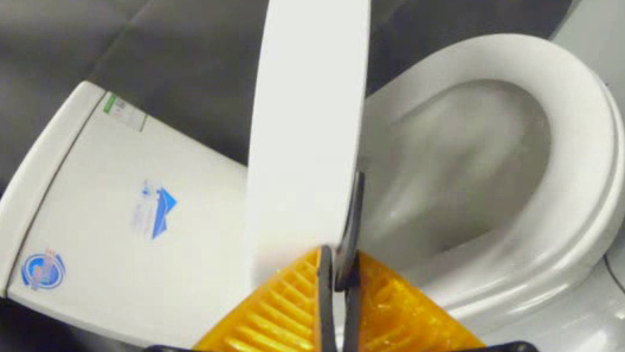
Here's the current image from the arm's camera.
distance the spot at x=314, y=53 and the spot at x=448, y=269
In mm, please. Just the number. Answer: 257
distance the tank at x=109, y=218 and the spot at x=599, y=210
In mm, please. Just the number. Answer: 452
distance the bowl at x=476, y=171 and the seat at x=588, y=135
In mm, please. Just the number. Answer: 224
